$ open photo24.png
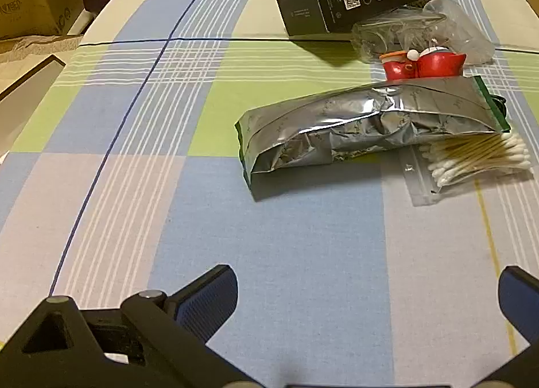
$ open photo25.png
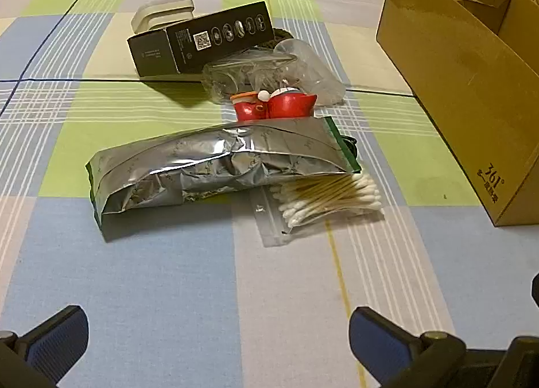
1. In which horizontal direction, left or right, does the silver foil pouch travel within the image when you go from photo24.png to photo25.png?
left
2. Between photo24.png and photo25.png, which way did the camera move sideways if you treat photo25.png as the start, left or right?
left
